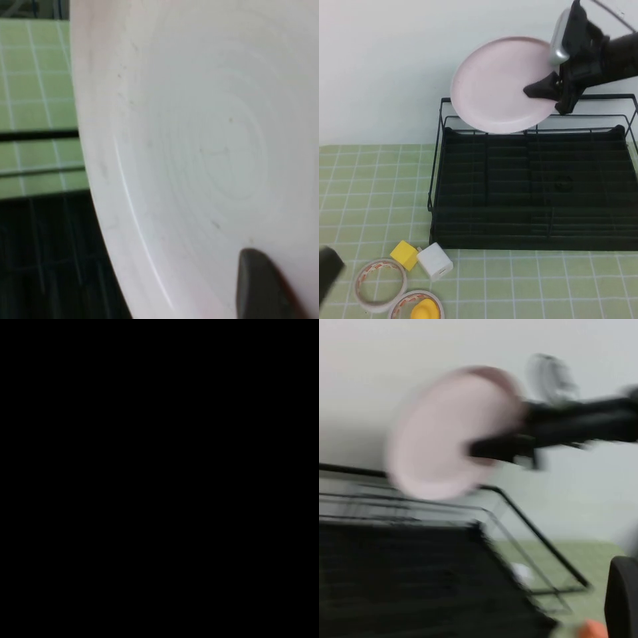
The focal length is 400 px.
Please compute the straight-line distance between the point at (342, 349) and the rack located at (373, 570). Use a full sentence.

The distance of the point at (342, 349) from the rack located at (373, 570) is about 34 cm.

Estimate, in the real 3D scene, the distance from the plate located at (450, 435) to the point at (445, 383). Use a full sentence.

In the real scene, the plate located at (450, 435) and the point at (445, 383) are separated by 8 cm, point to point.

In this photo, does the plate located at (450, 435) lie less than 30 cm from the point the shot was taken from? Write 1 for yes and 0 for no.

0

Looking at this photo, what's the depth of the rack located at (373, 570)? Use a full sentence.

The distance between the camera and the rack located at (373, 570) comes out to 64 cm.

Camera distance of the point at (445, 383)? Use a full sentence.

In this image, the depth of the point at (445, 383) is roughly 48 cm.

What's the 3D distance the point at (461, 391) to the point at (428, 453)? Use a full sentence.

Measured in 3D, the distance from the point at (461, 391) to the point at (428, 453) is 9 cm.

